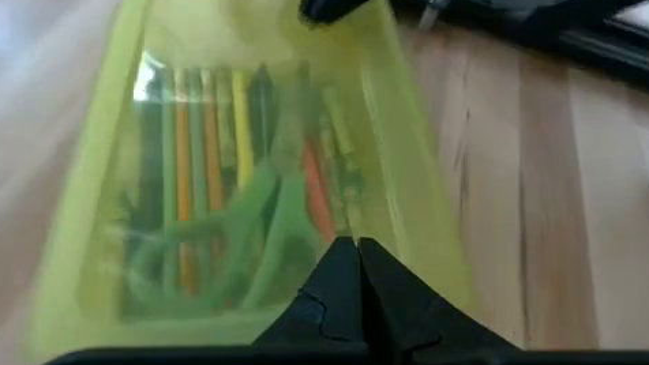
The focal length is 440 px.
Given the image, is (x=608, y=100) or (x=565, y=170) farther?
(x=608, y=100)

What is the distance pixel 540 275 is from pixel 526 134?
4.37 inches

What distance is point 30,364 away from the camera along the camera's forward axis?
0.168 meters

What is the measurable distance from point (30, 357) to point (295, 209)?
0.419 ft

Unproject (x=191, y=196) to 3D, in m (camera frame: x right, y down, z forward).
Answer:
(-0.068, 0.007, 0.224)

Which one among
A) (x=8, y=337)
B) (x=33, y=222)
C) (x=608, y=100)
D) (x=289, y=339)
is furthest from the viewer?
(x=608, y=100)

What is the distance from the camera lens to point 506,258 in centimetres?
24.2

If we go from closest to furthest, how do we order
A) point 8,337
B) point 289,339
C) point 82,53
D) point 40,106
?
point 289,339
point 8,337
point 40,106
point 82,53

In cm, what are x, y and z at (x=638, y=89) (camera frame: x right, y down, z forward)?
(26.3, -7.8, 36.8)

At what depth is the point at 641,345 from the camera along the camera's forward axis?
22.6cm

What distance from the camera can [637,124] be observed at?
1.113ft

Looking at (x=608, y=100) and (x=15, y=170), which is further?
(x=608, y=100)

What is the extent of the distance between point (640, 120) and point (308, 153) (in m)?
0.275

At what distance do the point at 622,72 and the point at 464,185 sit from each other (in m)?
0.211

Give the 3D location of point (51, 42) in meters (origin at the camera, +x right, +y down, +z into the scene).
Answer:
(-0.169, -0.087, 0.271)

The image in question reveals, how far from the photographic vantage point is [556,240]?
25.6 cm

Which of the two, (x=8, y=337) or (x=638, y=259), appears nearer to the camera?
(x=8, y=337)

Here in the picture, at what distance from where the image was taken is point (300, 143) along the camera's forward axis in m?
0.253

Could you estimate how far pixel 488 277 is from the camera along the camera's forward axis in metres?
0.232

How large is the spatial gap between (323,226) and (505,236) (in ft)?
0.350

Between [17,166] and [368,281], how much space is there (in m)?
0.212

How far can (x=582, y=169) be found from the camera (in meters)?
0.296

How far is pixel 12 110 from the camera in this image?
0.236m
